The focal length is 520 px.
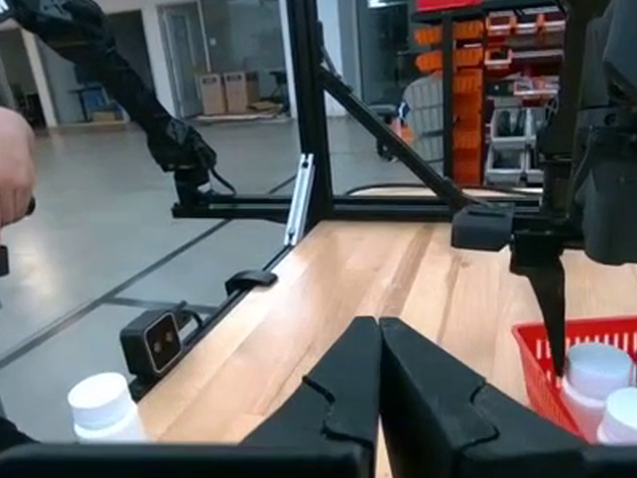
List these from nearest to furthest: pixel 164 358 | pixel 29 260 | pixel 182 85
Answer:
pixel 164 358
pixel 29 260
pixel 182 85

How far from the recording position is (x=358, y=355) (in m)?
0.085

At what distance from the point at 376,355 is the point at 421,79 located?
10.620 feet

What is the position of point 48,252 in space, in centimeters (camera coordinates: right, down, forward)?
(-175.2, 9.0, 339.5)

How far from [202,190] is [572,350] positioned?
0.759m

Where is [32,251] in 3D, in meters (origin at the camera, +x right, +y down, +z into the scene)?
(-1.892, 0.081, 3.459)

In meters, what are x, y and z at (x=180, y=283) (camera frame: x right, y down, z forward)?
(-0.731, 0.235, 2.773)

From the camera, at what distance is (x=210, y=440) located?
14.83 inches

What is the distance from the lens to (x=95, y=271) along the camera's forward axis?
302.9cm

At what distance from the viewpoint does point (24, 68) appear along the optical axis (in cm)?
484.0

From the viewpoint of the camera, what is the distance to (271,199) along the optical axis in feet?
3.020

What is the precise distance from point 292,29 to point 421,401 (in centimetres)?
76.2

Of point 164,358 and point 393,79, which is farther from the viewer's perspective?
point 393,79

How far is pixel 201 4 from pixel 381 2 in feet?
5.407

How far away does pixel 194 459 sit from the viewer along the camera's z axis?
1.40 inches

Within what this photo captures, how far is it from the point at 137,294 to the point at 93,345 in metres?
0.499

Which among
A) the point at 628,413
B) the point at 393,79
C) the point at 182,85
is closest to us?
the point at 628,413

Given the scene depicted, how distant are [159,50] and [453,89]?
3176 mm

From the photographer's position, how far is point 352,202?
86.2 cm

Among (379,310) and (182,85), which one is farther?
(182,85)

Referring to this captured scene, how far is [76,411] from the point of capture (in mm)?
317

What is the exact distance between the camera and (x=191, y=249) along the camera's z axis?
3.235m

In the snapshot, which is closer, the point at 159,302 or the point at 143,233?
the point at 159,302
